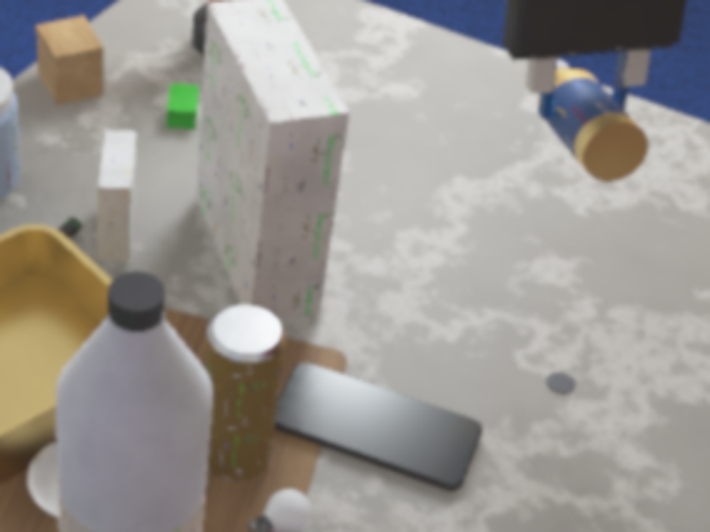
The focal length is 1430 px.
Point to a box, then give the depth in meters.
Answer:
(268, 156), 1.059 meters

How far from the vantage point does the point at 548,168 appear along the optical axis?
4.510ft

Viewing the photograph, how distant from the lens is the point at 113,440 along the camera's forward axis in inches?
29.87

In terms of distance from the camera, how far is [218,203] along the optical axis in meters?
1.21

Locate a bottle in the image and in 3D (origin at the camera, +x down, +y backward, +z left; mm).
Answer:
(131, 488), at (123, -781, 122)

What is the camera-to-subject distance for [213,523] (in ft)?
3.35

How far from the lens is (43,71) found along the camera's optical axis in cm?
137.9

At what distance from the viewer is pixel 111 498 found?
788 mm

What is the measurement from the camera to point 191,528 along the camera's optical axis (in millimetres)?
838

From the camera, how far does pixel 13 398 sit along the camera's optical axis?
1.08 meters
